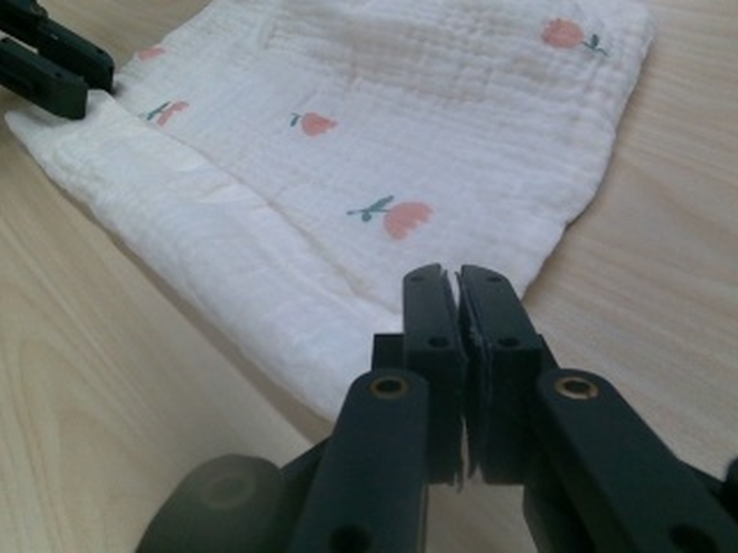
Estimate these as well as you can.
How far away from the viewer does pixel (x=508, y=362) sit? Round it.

8 cm.

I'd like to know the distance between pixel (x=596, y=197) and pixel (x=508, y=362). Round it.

11 cm.

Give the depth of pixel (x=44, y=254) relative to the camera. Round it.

22 cm.

